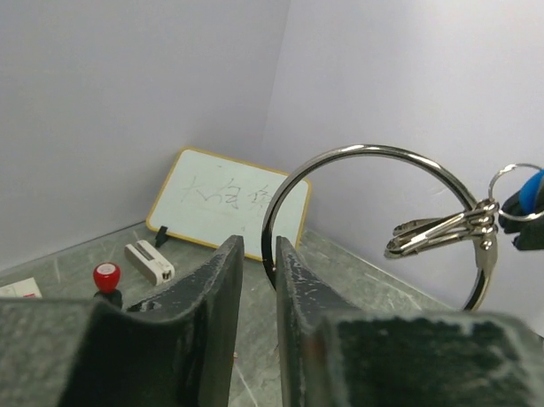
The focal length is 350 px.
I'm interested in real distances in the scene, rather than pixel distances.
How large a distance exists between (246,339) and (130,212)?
378mm

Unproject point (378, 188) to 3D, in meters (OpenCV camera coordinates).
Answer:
(0.238, -0.034, 0.772)

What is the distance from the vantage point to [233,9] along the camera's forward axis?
685mm

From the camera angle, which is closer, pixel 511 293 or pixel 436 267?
pixel 511 293

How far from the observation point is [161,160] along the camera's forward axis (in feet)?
2.381

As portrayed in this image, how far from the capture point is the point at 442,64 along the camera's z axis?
0.637 meters

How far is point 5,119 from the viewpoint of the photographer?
1.560 ft

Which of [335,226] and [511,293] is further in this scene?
[335,226]

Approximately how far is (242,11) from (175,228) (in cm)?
46.0

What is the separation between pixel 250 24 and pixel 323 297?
2.524 feet

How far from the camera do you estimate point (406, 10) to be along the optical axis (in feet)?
2.130

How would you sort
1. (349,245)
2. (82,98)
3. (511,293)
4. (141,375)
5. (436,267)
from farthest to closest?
(349,245) → (436,267) → (511,293) → (82,98) → (141,375)

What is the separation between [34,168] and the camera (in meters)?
0.534

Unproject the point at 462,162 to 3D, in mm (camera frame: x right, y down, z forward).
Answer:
(363, -79, 658)

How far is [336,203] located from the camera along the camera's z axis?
845 mm

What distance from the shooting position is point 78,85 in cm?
53.1

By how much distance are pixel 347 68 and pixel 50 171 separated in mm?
604

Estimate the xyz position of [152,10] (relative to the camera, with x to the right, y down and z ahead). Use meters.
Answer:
(-0.196, -0.318, 0.565)

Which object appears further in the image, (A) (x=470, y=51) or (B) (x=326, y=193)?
(B) (x=326, y=193)

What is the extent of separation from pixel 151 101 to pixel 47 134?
0.618 ft

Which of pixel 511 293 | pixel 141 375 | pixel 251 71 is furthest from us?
pixel 251 71

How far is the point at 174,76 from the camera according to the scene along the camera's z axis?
0.655 metres

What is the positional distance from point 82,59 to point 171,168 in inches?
10.71
